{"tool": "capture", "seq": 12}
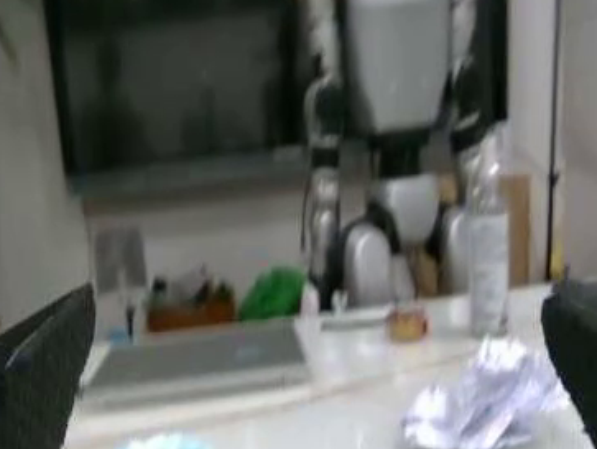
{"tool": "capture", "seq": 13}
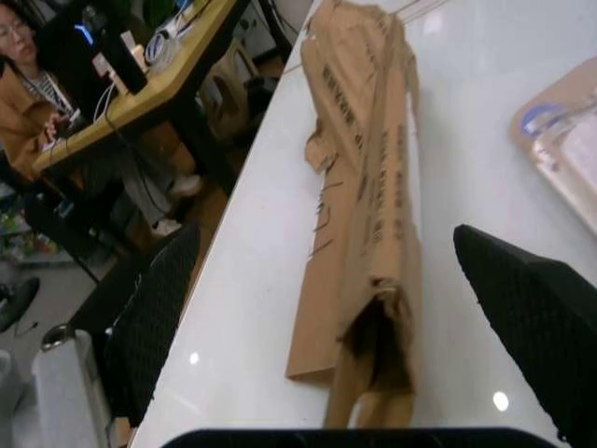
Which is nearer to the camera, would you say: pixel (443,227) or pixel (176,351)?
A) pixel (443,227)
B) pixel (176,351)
A)

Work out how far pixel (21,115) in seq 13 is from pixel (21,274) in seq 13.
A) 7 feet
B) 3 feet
A)

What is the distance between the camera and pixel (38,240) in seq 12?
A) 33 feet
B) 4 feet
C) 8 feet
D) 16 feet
C)

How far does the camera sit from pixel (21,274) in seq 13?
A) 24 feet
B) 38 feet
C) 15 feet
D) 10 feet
D)

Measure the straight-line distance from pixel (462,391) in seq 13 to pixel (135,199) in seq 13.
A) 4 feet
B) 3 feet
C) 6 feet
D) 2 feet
C)

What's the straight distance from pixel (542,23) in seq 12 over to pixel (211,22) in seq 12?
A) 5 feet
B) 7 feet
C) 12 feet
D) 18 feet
A)

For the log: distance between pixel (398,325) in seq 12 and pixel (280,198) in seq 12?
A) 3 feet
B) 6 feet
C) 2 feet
B)

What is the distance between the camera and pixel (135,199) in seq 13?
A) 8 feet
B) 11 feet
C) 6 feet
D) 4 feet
C)

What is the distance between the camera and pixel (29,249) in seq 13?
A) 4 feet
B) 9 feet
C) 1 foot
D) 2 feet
B)

